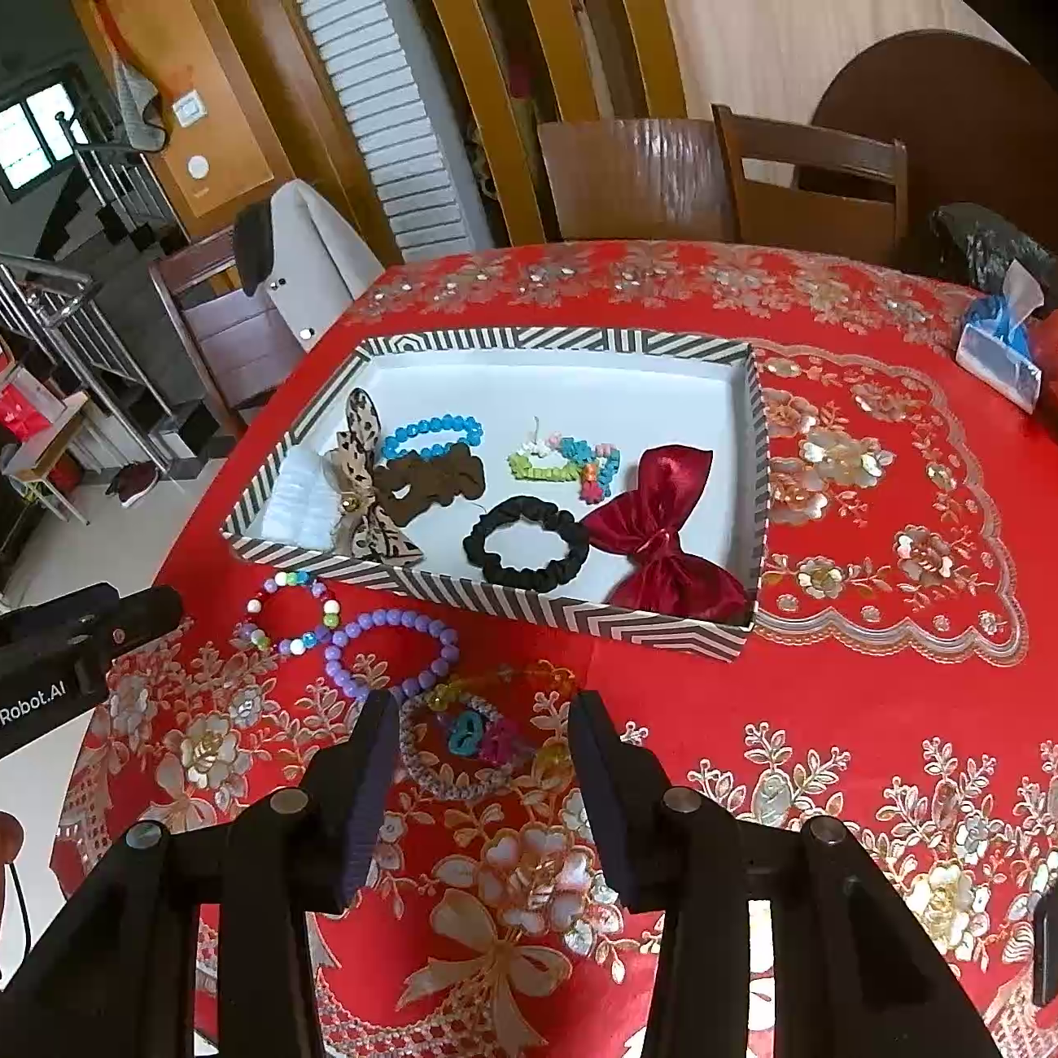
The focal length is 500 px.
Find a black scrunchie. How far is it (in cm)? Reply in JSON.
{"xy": [531, 509], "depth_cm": 27.5}
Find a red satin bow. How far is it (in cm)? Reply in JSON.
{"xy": [640, 523], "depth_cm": 25.3}
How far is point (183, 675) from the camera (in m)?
0.30
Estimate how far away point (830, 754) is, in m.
0.18
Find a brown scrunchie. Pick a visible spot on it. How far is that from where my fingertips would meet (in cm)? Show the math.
Where the fingertips would meet: pixel (479, 715), depth: about 12.9 cm
Brown scrunchie: pixel (450, 475), depth: about 31.2 cm
Forward = object depth - fingertip depth = 31.2 - 12.9 = 18.3 cm
Right of the fingertips: about -1.7 cm
Down from the fingertips: about -10.1 cm
Total distance = sqrt(forward^2 + right^2 + down^2) = sqrt(18.3^2 + (-1.7)^2 + (-10.1)^2) = 21.0 cm
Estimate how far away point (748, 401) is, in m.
0.28
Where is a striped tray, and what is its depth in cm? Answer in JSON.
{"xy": [594, 618], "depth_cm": 22.4}
